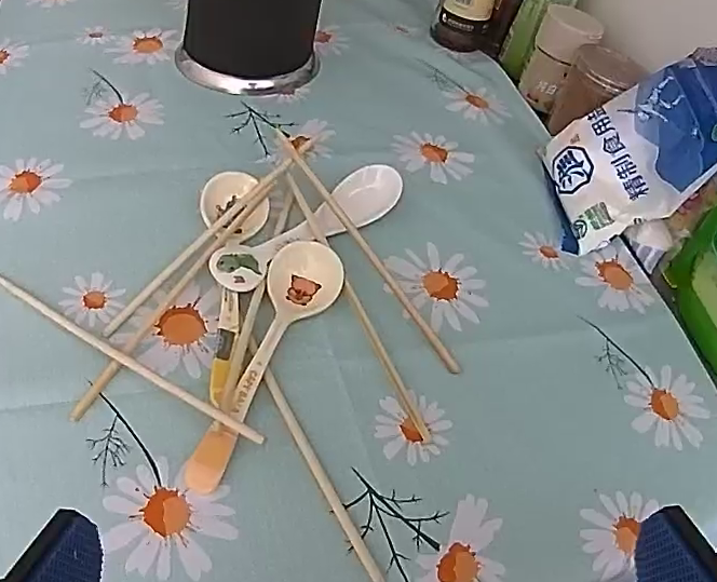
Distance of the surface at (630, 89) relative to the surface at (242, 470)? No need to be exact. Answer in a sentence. Measured point to point, the surface at (242, 470) and the surface at (630, 89) are 0.39 m apart.
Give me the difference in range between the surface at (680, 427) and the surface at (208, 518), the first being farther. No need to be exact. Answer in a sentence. The distance from the camera to the surface at (680, 427) minus the distance to the surface at (208, 518) comes out to 0.08 m.
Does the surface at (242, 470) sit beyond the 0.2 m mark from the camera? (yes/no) yes
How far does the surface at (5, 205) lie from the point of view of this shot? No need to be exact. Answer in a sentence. Along the camera's viewing axis, the surface at (5, 205) is 0.38 m out.
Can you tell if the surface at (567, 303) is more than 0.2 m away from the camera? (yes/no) yes
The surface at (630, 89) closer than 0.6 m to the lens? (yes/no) yes
